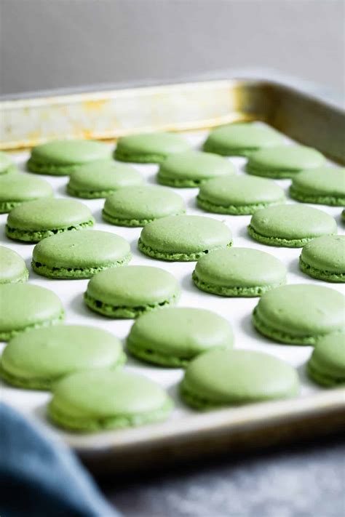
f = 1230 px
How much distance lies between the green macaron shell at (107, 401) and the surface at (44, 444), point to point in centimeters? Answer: 4.4 centimeters
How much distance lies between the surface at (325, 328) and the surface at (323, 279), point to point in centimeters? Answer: 6.8 centimeters
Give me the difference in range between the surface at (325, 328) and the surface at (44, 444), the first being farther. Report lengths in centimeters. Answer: 10.7 centimeters
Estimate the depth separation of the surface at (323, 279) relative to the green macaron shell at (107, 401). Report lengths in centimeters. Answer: 13.2 centimeters
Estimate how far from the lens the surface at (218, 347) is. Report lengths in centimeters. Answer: 47.5 centimeters
